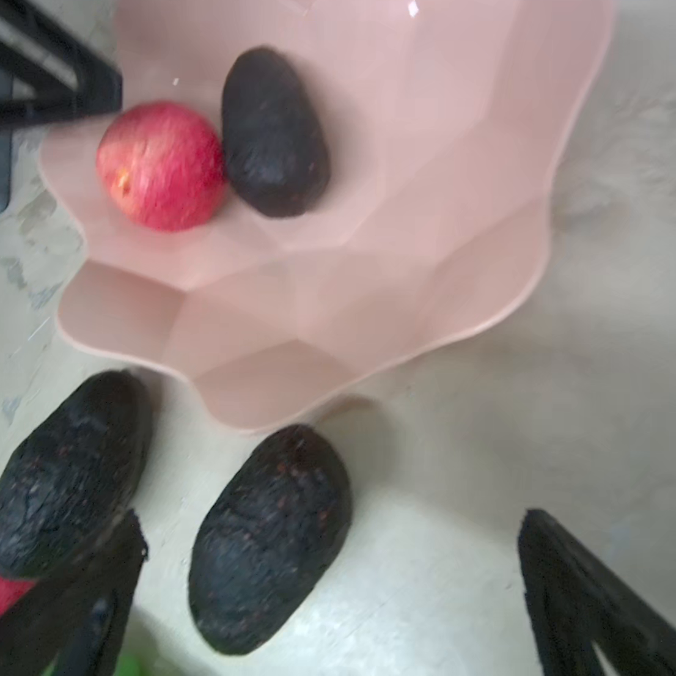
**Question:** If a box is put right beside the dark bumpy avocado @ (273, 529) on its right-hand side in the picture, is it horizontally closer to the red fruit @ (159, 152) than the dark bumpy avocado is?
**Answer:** no

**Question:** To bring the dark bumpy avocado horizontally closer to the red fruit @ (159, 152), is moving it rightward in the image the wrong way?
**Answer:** yes

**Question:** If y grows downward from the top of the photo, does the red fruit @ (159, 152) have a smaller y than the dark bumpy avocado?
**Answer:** yes

